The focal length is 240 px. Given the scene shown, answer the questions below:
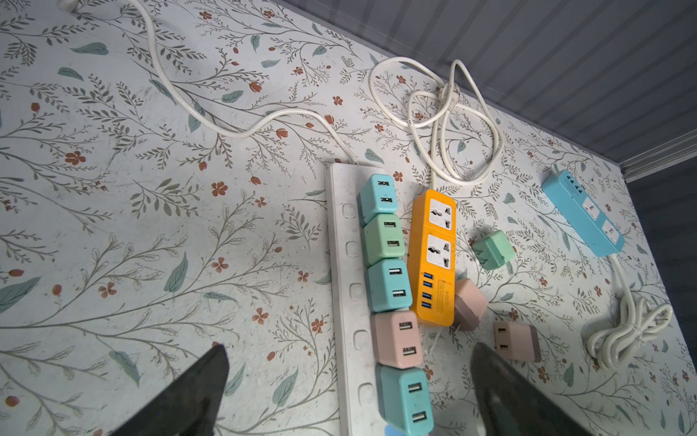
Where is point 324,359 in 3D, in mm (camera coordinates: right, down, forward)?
(-24, 134, 247)

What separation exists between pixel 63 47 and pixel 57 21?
0.122ft

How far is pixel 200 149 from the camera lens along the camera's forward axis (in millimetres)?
278

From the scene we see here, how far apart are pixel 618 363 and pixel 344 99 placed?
1.844 feet

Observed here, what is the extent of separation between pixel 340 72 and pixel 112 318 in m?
0.401

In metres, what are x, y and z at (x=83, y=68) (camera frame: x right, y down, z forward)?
(-0.289, -0.153, 0.266)

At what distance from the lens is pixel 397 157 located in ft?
1.228

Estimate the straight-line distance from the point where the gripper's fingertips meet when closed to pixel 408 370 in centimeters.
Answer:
13.9

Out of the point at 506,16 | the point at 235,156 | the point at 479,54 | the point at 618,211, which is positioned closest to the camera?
the point at 235,156

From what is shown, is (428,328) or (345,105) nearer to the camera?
(428,328)

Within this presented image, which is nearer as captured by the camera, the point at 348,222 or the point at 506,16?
the point at 348,222

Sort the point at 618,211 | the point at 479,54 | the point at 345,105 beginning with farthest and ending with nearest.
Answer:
the point at 618,211, the point at 479,54, the point at 345,105

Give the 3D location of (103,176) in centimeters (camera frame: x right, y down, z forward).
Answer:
(-23.9, -3.8, 23.7)

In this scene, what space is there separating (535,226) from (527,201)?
4.6cm

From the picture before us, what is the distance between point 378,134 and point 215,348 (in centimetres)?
34.5

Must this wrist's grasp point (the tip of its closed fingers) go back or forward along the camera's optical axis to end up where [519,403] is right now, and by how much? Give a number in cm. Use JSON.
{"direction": "back", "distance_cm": 2.7}

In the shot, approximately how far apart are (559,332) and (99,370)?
1.760 feet

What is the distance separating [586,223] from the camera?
439 mm

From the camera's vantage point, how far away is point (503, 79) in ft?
1.671

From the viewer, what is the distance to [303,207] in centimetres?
29.5

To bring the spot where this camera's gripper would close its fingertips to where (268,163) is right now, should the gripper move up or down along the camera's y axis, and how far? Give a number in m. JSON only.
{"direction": "up", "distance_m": 0.112}

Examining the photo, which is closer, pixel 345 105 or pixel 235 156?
pixel 235 156

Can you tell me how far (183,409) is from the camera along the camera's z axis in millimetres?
71

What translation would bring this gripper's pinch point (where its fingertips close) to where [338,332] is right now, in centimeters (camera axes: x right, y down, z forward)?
(-1.0, 5.7, 14.7)

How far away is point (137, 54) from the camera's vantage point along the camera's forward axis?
0.958ft

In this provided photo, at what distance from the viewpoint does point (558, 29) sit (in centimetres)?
41.9

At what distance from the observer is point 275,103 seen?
1.098ft
